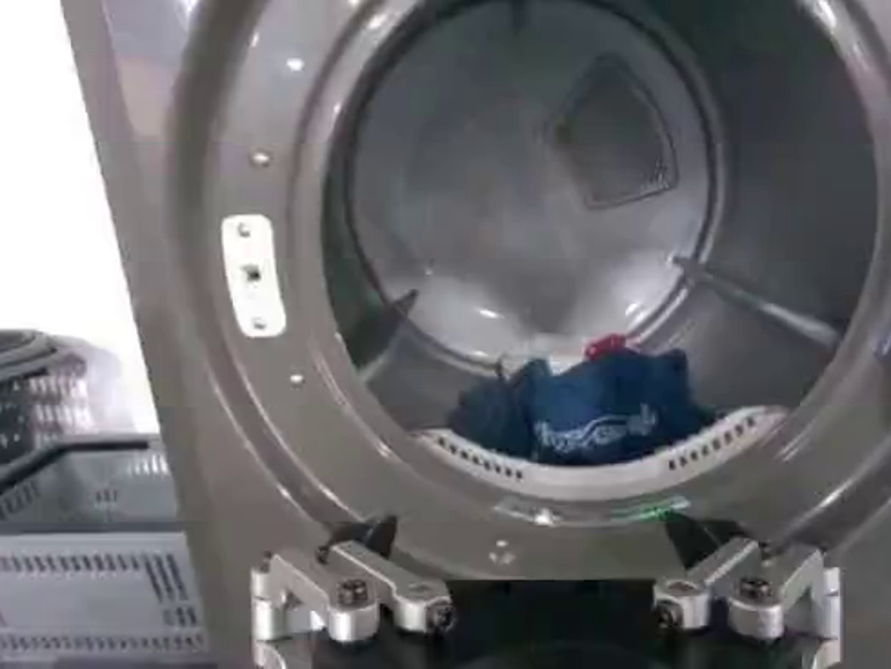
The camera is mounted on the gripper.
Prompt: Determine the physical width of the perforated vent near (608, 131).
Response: 2 cm.

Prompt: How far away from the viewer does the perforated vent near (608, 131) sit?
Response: 13 cm.

